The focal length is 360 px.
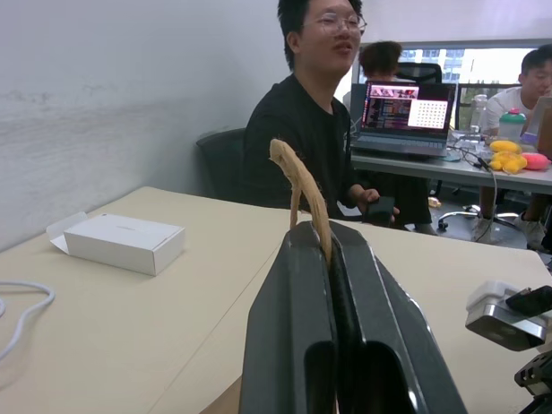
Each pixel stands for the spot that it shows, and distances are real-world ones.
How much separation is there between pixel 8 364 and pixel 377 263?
1.471 ft

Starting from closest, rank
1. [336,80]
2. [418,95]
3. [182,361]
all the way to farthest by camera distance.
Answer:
[182,361], [336,80], [418,95]

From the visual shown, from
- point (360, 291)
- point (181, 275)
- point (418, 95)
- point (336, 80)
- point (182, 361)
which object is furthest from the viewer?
point (418, 95)

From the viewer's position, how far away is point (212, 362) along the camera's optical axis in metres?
0.379

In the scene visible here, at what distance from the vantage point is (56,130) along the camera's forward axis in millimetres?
681

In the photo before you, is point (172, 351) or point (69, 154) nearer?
point (172, 351)

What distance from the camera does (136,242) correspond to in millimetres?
540

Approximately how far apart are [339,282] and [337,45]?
34.11 inches

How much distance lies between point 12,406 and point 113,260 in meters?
0.239

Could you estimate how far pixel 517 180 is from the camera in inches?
39.21

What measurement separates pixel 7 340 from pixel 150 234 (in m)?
0.228

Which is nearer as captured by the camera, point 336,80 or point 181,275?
point 181,275

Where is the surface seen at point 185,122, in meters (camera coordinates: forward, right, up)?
(1.008, -0.257, 0.243)

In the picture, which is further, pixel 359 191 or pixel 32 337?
pixel 359 191

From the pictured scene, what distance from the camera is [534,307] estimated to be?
0.233 meters

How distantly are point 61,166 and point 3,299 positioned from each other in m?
0.326

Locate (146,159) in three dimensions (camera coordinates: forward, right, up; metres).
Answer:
(0.902, -0.331, 0.121)

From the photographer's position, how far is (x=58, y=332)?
0.412m

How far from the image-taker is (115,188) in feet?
2.716

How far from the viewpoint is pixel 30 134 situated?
640 millimetres

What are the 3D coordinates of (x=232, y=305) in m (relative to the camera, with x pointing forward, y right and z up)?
(0.470, -0.058, -0.131)

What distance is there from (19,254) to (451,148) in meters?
1.291

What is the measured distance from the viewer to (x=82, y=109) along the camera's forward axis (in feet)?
2.358
